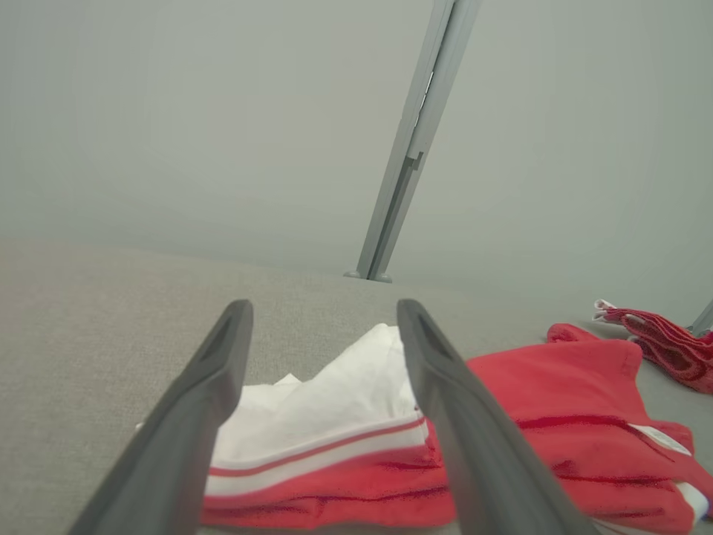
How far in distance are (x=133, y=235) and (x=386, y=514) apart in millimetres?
659

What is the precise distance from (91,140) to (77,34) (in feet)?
0.51

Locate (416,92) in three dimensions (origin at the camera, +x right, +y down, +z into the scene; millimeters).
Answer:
(104, -305, 640)

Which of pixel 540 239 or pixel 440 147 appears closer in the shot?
pixel 440 147

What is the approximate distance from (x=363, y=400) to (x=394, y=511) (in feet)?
0.19

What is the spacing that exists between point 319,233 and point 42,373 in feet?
1.79

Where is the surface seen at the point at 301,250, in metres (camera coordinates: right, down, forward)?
(-0.113, -0.033, 0.738)

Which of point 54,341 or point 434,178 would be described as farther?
point 434,178

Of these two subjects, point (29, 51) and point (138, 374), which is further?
point (29, 51)

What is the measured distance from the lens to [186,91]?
557 mm

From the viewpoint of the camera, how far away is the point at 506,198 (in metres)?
0.78

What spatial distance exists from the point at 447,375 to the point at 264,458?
0.414 feet

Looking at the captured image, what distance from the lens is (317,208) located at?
2.300 feet

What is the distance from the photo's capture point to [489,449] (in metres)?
0.06

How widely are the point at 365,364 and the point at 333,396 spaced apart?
23 millimetres

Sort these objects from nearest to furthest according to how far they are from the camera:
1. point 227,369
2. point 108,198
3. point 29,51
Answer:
point 227,369 → point 29,51 → point 108,198

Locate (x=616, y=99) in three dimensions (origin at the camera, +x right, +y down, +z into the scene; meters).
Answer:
(0.495, -0.320, 0.712)

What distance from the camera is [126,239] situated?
64.8 centimetres

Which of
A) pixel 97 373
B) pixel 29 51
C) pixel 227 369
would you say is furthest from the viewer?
pixel 29 51

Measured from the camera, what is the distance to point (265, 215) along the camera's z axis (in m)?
0.69

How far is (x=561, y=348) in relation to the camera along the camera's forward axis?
1.138 ft

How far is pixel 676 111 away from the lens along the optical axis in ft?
2.44

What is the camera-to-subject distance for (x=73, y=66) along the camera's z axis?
1.656ft
